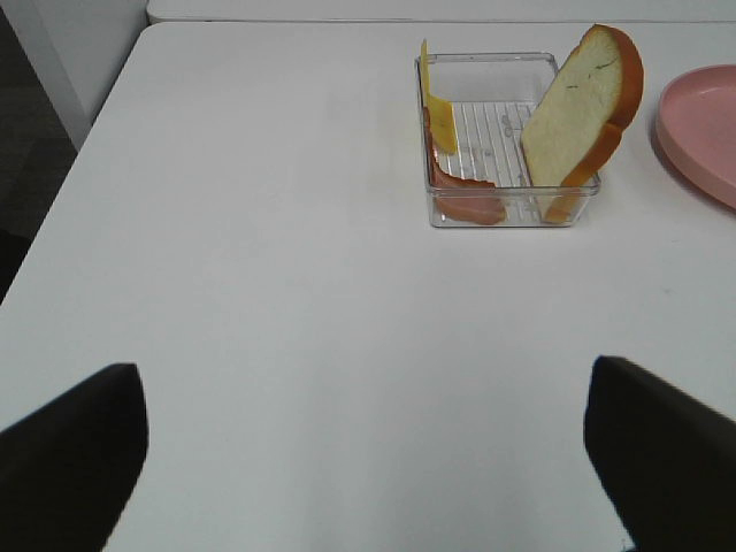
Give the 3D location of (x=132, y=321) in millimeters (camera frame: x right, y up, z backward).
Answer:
(-169, -51, -416)

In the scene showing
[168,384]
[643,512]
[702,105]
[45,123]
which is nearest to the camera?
[643,512]

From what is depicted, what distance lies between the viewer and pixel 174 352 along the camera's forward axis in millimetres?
399

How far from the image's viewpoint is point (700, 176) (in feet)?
1.583

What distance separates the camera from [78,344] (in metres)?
0.403

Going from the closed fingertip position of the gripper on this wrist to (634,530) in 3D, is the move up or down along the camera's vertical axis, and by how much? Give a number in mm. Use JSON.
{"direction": "down", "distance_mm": 20}

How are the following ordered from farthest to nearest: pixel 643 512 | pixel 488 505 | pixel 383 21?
pixel 383 21, pixel 488 505, pixel 643 512

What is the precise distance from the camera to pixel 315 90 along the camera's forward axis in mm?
598

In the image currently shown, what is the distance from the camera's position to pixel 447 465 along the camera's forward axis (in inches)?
13.68

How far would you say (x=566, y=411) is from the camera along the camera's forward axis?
371mm

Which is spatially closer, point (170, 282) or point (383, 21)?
point (170, 282)

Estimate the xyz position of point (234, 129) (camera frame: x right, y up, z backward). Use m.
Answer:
(-0.129, 0.119, -0.556)

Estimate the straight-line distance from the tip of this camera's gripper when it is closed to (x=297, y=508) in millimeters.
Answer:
245

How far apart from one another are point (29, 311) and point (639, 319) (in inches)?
17.62

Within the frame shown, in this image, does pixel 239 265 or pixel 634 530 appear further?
pixel 239 265

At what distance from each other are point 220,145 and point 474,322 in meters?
0.295

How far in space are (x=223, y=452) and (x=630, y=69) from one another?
0.370 m

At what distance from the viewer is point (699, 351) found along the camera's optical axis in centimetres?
40.0

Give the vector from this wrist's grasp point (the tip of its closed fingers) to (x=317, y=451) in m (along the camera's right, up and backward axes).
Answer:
(-0.030, -0.093, -0.233)

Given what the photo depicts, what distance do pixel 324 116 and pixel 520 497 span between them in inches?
15.26

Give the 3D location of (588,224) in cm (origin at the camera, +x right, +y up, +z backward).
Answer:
(18.6, 2.2, -47.7)

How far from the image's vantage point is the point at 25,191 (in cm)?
154.6

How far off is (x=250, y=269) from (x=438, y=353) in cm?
16.1

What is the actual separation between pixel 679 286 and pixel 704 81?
0.849 feet

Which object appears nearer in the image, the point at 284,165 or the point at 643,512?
the point at 643,512

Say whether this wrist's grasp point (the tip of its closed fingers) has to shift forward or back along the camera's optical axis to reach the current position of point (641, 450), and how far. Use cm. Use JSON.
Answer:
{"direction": "back", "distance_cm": 1.9}

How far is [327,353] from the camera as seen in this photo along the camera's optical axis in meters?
0.398
